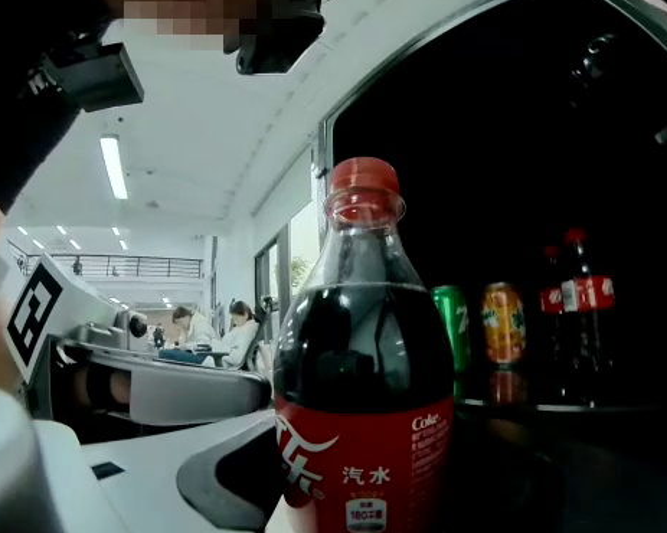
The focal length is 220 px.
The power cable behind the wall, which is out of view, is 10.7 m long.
Operator: whether the orange can at (503, 321) is farther from the viewer than the spot at pixel (278, 186)
Format: JSON
Robot: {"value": false}
Operator: Compute the depth of the green can at (453, 324) in camera coordinates. [m] A rough figure will do. Format: JSON
Robot: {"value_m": 0.2}
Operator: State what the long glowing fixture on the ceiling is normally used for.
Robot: It is normally used to light up the room.
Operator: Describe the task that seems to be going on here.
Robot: A gripper seems to be handling a bottle of cola near a dark area where other drinks are standing.
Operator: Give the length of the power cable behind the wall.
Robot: The power cable behind the wall is 10.7 m long.
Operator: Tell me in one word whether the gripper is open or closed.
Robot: Open
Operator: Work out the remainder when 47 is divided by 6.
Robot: The remainder is 5.
